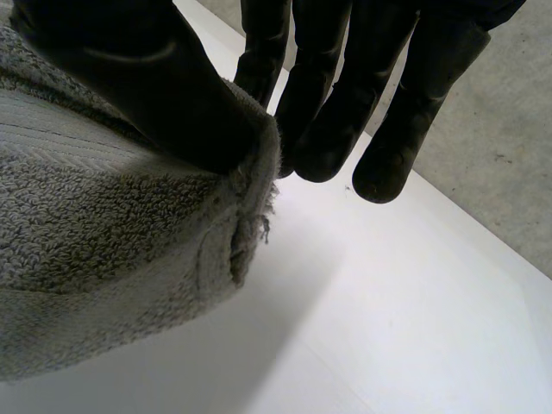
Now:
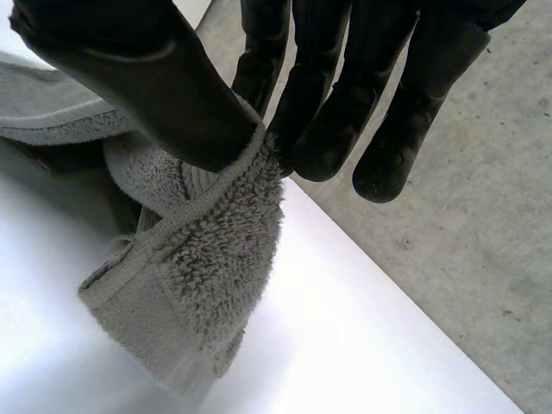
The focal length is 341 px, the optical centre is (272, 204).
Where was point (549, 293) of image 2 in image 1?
[543, 128]
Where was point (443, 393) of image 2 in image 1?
[437, 234]
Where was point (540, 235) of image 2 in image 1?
[536, 66]
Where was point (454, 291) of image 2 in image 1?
[446, 144]
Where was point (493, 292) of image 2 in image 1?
[485, 138]
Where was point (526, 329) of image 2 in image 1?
[518, 170]
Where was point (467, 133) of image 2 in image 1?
out of view
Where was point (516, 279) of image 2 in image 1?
[509, 120]
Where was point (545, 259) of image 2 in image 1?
[540, 91]
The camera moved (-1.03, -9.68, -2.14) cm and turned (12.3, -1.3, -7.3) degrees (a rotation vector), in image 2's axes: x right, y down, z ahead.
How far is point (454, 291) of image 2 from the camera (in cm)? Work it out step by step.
In image 1: (446, 144)
Lens distortion: small
Corrected for the turn = (446, 144) rotated by (-12.3, 1.3, 7.3) degrees = (456, 240)
Disparity in y = 240 − 291 = -51 px
Pixels from centre = 240 − 204 = 36 px
Depth = (focal length × move down − pixels from centre × move ahead) ÷ disparity = (341 × (-9.68) − 36 × (-2.14)) ÷ (-51) = (-3300.88 − (-77.04)) ÷ (-51) = -3223.84 ÷ (-51) = 63.2 cm
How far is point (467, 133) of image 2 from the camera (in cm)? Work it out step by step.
In image 1: out of view, so can't triangulate
Depth by eye ≈ 60.8 cm
